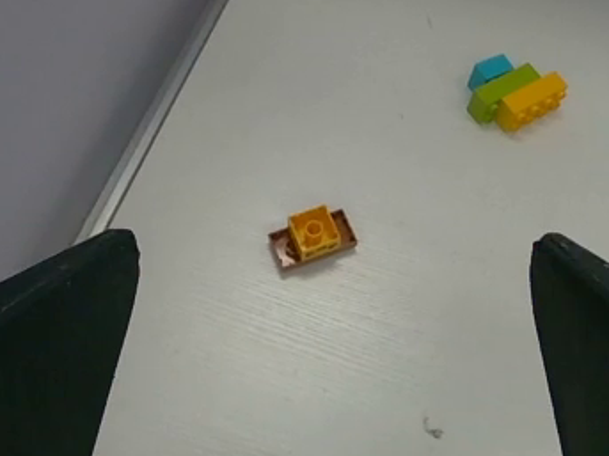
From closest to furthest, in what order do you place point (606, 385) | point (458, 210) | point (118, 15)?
point (606, 385), point (118, 15), point (458, 210)

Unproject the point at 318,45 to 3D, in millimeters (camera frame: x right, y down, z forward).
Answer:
(14, -173, 645)

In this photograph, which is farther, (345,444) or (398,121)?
(398,121)

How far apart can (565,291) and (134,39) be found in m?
0.52

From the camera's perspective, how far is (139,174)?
58.5 centimetres

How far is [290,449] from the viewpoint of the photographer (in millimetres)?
498

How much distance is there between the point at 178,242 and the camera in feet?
1.84

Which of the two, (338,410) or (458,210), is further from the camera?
(458,210)

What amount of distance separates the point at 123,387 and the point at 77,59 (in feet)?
0.78

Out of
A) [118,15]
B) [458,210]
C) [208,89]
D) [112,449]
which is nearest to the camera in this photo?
[112,449]

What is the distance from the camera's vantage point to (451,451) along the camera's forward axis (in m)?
0.50

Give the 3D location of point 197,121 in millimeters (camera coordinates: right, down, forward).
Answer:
(-92, -93, 607)

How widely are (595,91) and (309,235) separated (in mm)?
320

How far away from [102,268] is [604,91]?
609 millimetres

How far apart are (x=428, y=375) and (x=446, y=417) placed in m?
0.03

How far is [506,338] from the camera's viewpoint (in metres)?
0.53

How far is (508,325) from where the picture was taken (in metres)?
0.54

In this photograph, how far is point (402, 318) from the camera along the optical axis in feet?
1.76

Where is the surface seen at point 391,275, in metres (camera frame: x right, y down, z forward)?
(0.070, 0.037, 0.551)

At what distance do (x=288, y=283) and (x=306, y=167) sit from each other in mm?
104

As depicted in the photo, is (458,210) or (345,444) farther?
(458,210)

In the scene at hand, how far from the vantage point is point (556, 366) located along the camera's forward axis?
0.13 meters

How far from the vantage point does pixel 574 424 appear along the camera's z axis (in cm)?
11.9
